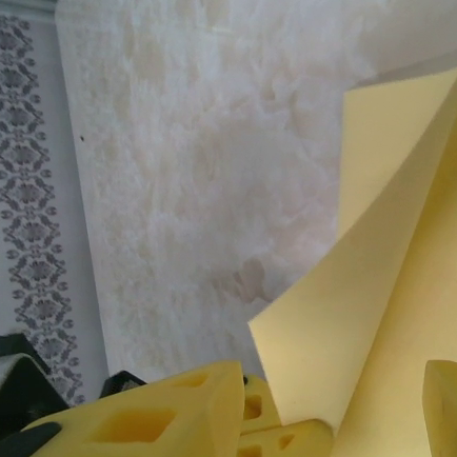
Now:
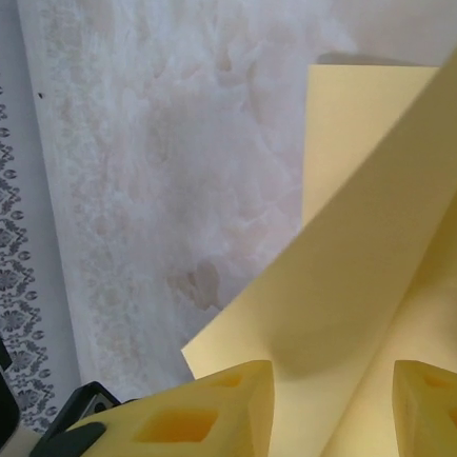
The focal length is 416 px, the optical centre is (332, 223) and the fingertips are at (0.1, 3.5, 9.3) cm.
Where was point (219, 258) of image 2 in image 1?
[264, 254]
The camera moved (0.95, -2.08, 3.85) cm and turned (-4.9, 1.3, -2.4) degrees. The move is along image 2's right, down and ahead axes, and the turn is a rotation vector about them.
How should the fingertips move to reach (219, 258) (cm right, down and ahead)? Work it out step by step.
Match in image 1: (264, 254)
Lens distortion: small
Without the rotation = (264, 254) rotated by (4.9, -1.3, 2.4) degrees = (254, 215)
Disparity in y = 215 - 258 = -43 px
Pixels from centre = 215 - 223 = -8 px
Depth = (focal length · move down - pixels from centre · move ahead) / disparity = (416 · (-2.08) - (-8) · 3.85) / (-43) = (-865.28 - (-30.8)) / (-43) = -834.48 / (-43) = 19.4 cm
Right of the camera = (x - centre x) · depth / focal length = (219 - 332) · 19.4 / 416 = -5.3 cm
Down from the camera = (y - centre y) · depth / focal length = (258 - 223) · 19.4 / 416 = 1.6 cm
From the fingertips = (right, down, depth) - fingertips = (-5.3, 1.6, 19.4) - (0.1, 3.5, 9.3) = (-5.4, -1.9, 10.1) cm
Between the fingers? no
